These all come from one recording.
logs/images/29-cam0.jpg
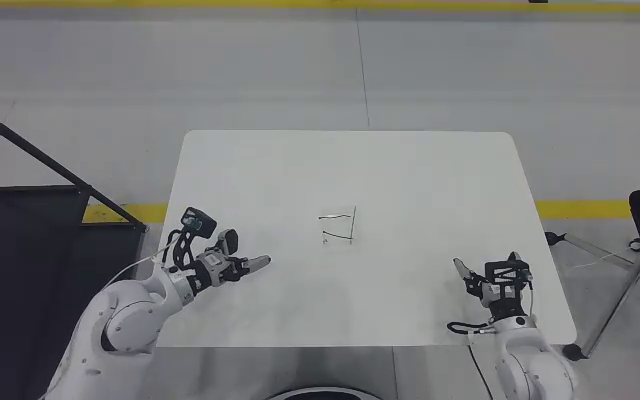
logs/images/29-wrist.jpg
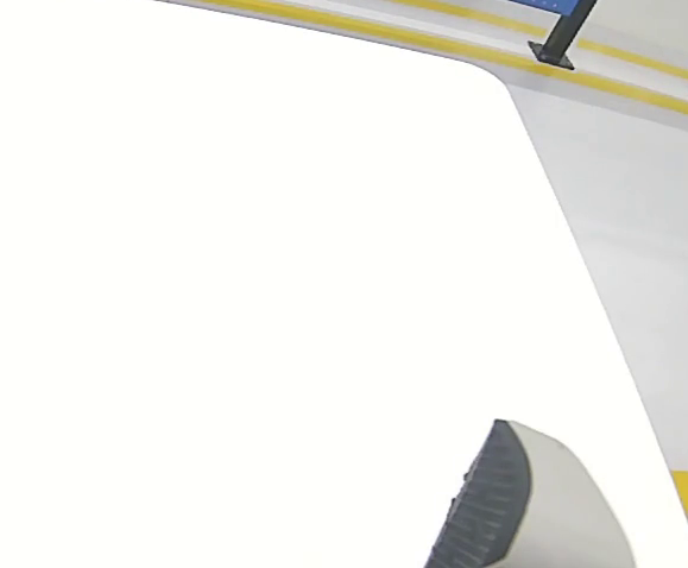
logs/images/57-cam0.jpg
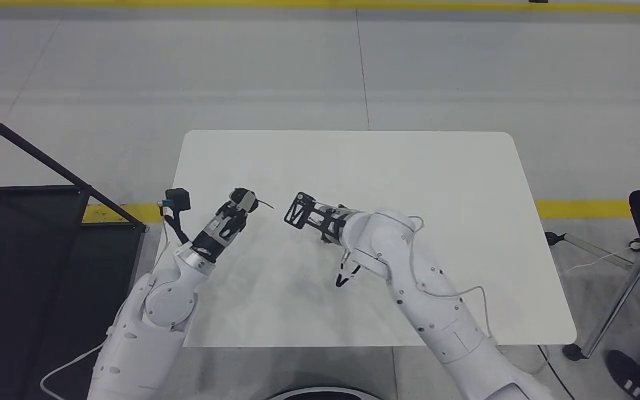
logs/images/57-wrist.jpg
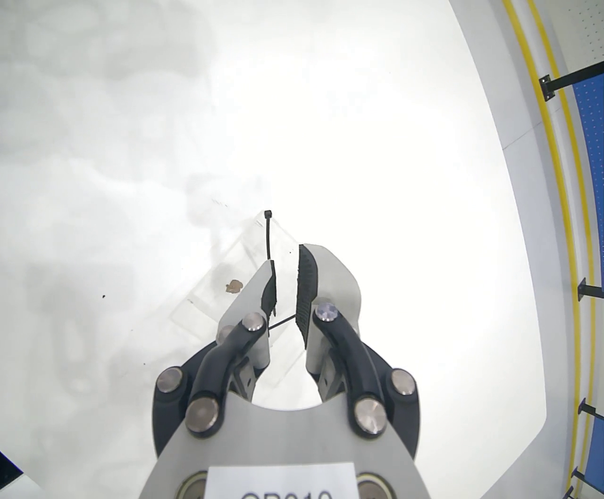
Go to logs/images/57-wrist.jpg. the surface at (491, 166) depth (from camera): 10.8 inches
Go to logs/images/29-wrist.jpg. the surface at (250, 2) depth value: 76.4 inches
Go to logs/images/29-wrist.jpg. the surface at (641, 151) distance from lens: 83.9 inches
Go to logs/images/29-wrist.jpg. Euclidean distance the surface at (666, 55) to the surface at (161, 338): 100.8 inches
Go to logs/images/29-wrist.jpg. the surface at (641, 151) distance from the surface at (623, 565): 89.6 inches
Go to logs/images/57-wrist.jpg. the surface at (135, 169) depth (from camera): 6.5 inches
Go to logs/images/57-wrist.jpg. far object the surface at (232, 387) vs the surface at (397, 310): the surface at (397, 310)
